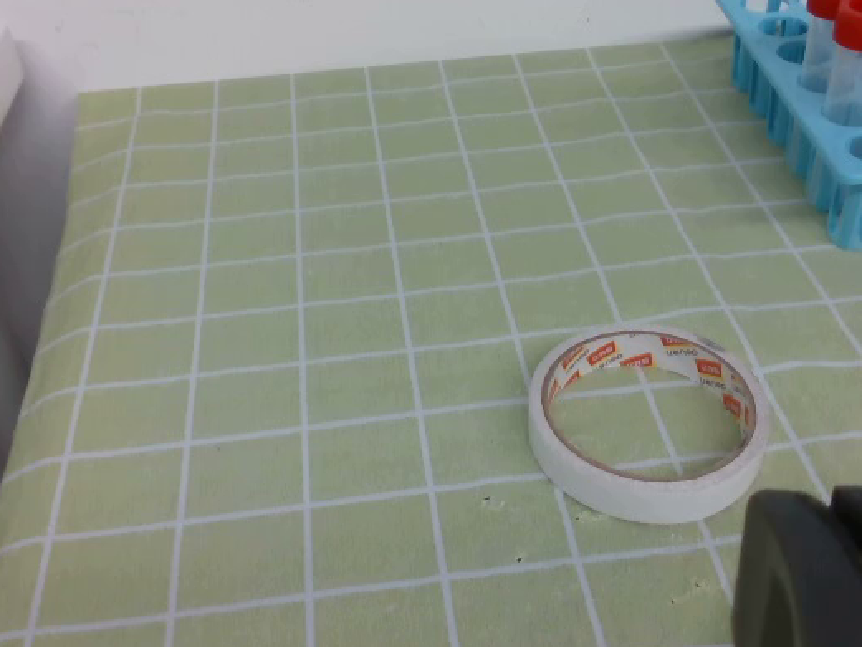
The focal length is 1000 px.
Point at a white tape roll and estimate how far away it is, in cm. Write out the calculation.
Pixel: (636, 497)
Edge pixels: (530, 423), (768, 423)
Size in pixels = 768 − 530 = 238 px
Physical size ≈ 9.7 cm
Distance from the camera = focal length × physical size / size in pixels = 1000 × 9.7 / 238 = 40.8 cm
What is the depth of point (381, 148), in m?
0.635
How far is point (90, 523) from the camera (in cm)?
40.7
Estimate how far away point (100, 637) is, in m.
0.366
